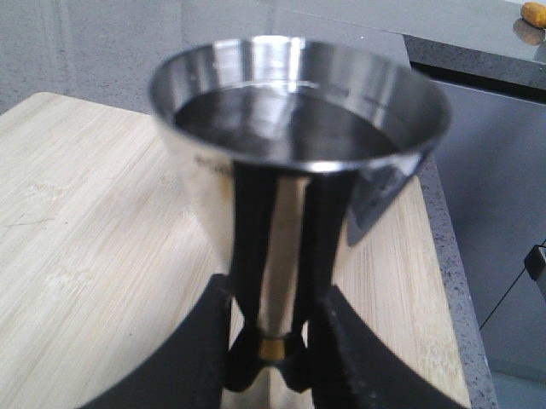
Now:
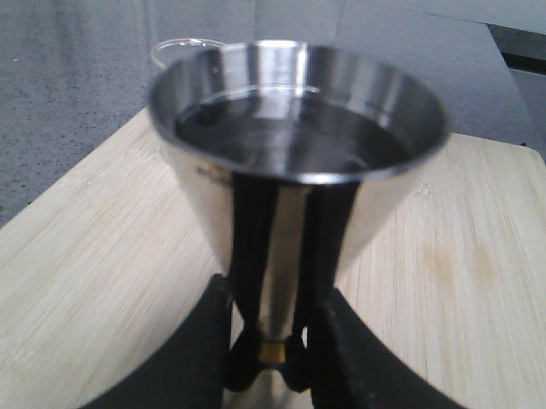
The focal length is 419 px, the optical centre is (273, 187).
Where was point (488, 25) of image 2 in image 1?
[404, 36]
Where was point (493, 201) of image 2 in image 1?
hidden
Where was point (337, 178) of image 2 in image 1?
moved
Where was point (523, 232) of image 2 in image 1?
[382, 269]
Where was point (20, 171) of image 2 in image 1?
out of view
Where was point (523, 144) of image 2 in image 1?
hidden
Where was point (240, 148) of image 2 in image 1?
moved
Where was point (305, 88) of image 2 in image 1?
moved
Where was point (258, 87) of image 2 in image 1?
moved
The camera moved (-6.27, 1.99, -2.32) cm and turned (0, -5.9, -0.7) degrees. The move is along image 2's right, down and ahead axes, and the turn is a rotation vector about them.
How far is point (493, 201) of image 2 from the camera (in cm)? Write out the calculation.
Match in image 1: hidden, so can't triangulate
Depth ≈ 26.8 cm
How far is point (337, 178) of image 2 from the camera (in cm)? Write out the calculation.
Match in image 1: it moved, so can't triangulate
Depth ≈ 6.0 cm
